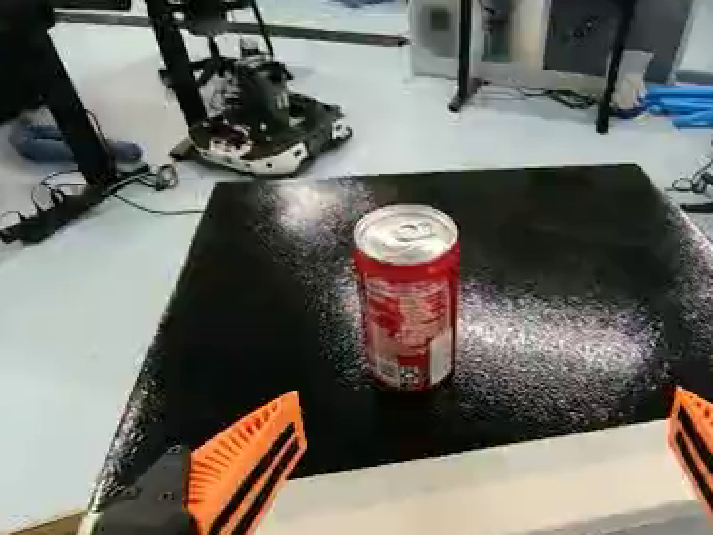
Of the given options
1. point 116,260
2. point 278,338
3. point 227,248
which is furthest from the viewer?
point 116,260

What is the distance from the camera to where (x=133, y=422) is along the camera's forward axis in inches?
12.08

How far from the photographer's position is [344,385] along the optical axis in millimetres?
307

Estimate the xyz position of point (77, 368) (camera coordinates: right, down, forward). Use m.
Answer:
(-0.724, 0.277, 1.462)

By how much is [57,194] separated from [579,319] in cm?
219.0

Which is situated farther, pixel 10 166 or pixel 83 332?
pixel 10 166

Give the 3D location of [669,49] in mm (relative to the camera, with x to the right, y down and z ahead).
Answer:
(1896, -1366, 2582)

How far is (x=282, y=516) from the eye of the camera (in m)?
0.243

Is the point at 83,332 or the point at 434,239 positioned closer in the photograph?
the point at 434,239

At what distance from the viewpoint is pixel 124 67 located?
360.8 cm

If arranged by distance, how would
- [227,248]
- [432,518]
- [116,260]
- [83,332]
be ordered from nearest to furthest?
[432,518] < [227,248] < [83,332] < [116,260]

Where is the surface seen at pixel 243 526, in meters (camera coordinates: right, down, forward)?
(-0.033, 0.078, 0.148)

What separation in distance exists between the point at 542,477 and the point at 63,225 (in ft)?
7.125

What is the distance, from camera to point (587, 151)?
231.2cm

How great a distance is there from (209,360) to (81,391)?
1236 mm

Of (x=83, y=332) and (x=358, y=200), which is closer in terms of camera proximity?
(x=358, y=200)

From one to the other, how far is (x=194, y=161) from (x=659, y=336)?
93.40 inches

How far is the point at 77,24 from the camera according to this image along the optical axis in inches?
178.09

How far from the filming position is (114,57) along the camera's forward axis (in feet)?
12.399

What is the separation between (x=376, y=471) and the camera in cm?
25.3

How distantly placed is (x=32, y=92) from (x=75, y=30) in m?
1.567

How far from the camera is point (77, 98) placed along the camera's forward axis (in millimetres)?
1979

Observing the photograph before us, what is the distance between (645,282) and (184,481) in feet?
1.164
